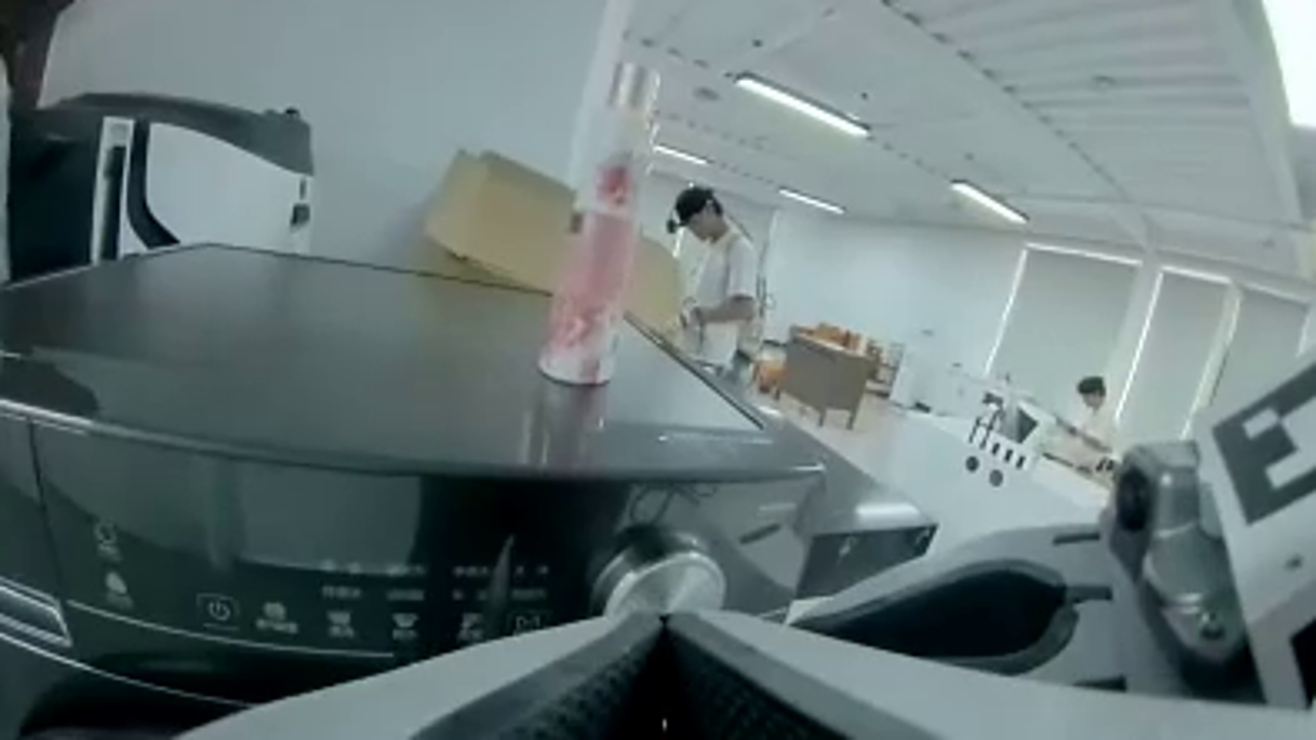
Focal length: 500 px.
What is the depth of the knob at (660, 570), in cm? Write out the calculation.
Actual span ≈ 5.6 cm
Edge pixels: (599, 574), (719, 568)
Apparent span = √((719 - 599)² + (574 - 568)²) = 120 px
Depth = focal length × actual span / apparent span = 500 × 5.6 / 120 = 23.3 cm
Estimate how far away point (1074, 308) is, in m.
4.338
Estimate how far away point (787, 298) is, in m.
5.948
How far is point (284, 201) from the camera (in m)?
0.937
